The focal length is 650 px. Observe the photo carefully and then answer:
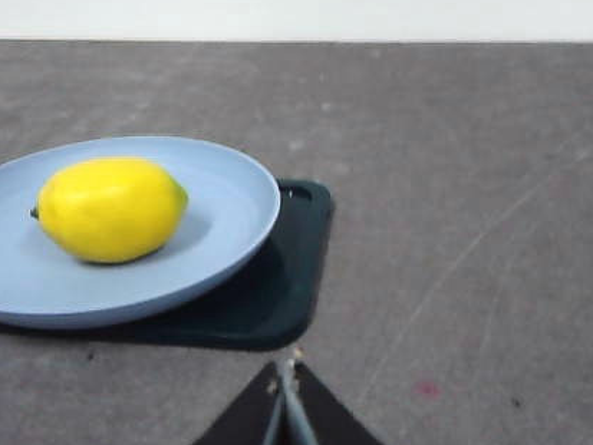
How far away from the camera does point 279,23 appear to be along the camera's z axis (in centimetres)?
74.2

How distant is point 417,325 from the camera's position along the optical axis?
32.5cm

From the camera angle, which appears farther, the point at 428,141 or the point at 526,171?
the point at 428,141

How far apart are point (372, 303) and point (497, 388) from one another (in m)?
0.078

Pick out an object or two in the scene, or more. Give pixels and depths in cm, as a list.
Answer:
- plate (230, 220): 38.9 cm
- lemon (109, 207): 33.0 cm

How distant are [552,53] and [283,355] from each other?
1.690 feet

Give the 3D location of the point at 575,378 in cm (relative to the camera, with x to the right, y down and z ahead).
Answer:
(12.5, 7.0, 29.1)

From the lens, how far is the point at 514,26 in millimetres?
715

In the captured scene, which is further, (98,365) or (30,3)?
(30,3)

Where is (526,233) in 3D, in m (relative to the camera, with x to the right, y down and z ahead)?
(0.139, 0.007, 0.394)

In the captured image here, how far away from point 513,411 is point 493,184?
207mm

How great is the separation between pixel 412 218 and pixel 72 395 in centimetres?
22.8

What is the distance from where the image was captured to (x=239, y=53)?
0.715 metres

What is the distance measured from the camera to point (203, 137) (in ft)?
1.735

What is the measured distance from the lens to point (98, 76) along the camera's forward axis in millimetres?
659

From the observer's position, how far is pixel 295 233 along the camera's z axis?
0.392m

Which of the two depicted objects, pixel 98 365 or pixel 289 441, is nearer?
pixel 289 441

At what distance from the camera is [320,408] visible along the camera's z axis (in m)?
0.105
